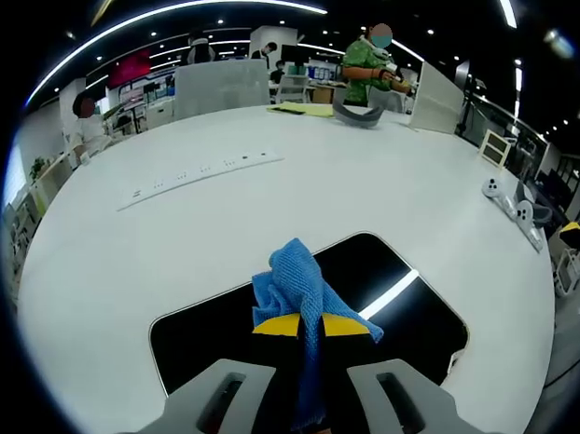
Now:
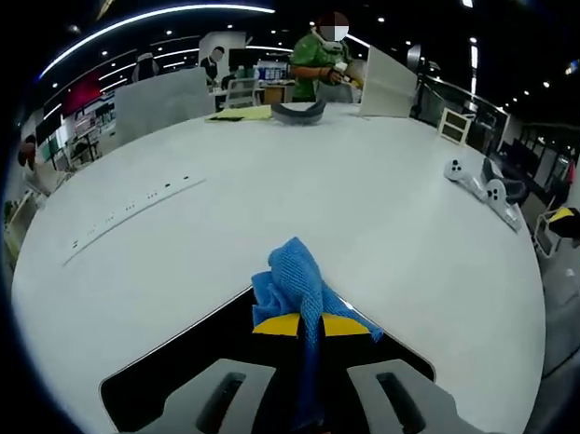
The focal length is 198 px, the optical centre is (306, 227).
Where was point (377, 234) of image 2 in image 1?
[425, 226]
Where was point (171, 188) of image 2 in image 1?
[244, 162]
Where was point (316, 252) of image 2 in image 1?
[380, 230]
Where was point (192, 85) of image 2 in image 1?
[252, 74]
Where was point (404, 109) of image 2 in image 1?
[450, 125]
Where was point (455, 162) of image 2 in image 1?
[492, 181]
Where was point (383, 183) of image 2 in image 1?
[431, 189]
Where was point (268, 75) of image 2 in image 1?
[317, 75]
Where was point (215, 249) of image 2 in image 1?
[296, 215]
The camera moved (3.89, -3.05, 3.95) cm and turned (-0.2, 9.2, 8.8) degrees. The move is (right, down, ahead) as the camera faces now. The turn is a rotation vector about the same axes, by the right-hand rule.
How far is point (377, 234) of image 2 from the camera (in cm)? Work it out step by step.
Same point in image 1: (425, 226)
Lens distortion: too large to triangulate
Depth ≈ 20.7 cm
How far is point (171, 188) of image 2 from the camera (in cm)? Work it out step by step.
Same point in image 1: (244, 162)
Lens distortion: too large to triangulate
Depth ≈ 24.6 cm
